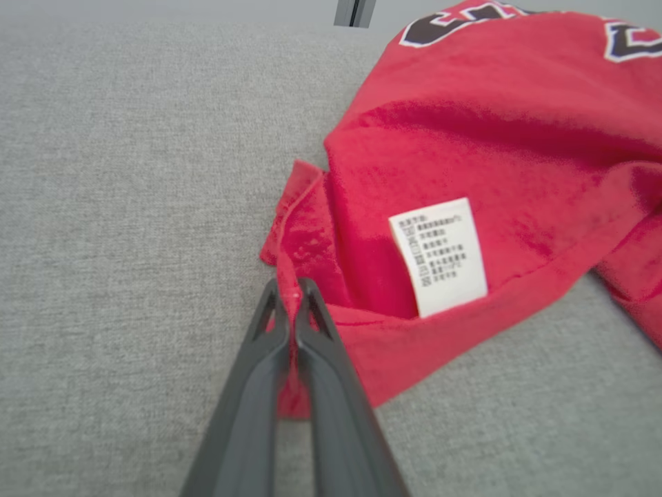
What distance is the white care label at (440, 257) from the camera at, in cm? approx. 11.1 centimeters
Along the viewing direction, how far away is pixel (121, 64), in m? approx. 0.198 meters
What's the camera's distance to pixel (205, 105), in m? approx. 0.181 meters
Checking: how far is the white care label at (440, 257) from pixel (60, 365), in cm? approx. 12.1 centimeters
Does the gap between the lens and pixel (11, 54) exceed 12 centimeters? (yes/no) yes
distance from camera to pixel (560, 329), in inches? approx. 5.5 inches
